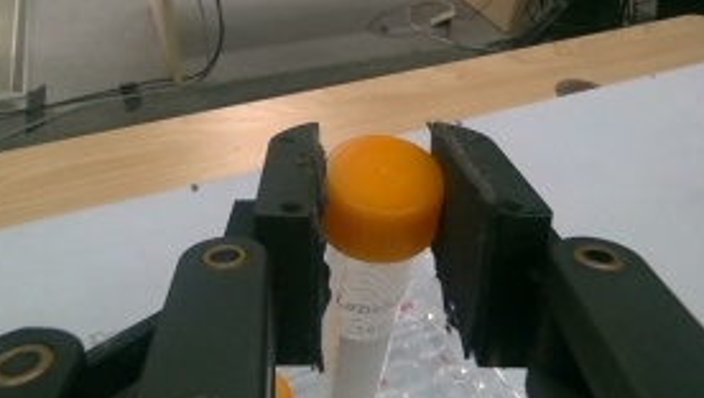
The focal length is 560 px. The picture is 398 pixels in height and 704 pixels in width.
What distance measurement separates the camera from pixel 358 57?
1.763 meters

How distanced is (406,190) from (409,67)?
5.590ft

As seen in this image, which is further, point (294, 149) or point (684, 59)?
point (684, 59)

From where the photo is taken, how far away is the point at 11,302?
0.280m

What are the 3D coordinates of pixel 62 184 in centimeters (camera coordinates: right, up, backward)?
(-19.8, 1.0, -36.6)

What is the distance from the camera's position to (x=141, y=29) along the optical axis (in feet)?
5.924

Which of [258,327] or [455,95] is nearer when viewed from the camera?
[258,327]

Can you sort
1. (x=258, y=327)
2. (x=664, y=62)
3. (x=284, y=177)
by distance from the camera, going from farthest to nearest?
(x=664, y=62) → (x=284, y=177) → (x=258, y=327)

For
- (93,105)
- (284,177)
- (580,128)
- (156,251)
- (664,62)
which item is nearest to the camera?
(284,177)

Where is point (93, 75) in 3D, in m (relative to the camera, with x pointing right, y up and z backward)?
(-0.778, 0.371, -1.594)

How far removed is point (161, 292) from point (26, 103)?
146.6cm

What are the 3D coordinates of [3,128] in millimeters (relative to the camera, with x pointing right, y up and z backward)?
(-916, 184, -1388)

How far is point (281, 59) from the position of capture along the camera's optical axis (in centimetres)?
172.3

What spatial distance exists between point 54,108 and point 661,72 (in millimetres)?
1453

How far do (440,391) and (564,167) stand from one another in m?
0.201

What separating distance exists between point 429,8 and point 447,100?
67.36 inches

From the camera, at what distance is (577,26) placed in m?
1.542

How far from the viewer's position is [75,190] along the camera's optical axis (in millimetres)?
365

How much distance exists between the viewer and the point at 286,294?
8.0cm

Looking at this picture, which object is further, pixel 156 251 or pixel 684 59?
pixel 684 59

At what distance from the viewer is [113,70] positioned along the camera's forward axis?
63.93 inches

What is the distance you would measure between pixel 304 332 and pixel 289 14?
6.542 feet

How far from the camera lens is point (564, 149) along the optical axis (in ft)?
1.333
